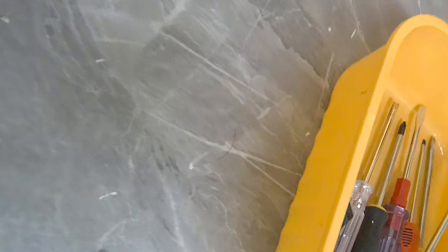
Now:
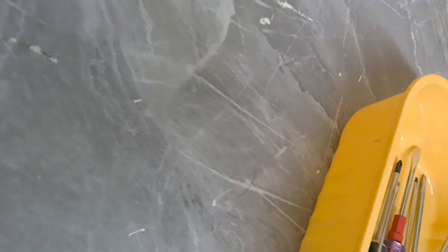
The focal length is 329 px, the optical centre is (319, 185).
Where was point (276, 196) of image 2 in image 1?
[261, 160]
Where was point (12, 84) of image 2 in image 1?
out of view
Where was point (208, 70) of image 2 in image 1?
[177, 27]
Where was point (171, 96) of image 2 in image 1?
[136, 56]
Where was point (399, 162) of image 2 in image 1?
[403, 123]
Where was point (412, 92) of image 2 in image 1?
[398, 35]
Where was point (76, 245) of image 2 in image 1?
[43, 208]
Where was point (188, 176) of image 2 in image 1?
[160, 138]
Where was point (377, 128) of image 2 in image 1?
[363, 79]
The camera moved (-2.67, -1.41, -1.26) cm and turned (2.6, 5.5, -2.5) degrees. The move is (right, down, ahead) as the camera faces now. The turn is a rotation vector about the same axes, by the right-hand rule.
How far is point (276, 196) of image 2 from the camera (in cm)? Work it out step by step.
In image 1: (261, 160)
Lens distortion: small
Without the rotation = (261, 160) rotated by (-2.6, -5.5, 2.5) degrees = (229, 171)
Shift in x = 229 - 276 = -47 px
Pixels from centre = 229 - 319 = -90 px
Depth = (focal length × move right - pixels from centre × move ahead) / shift = (329 × (-2.67) - (-90) × (-1.26)) / (-47) = (-878.43 - 113.4) / (-47) = -991.83 / (-47) = 21.1 cm
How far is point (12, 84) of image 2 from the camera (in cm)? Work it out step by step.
In image 1: out of view, so can't triangulate
Depth by eye ≈ 12.6 cm
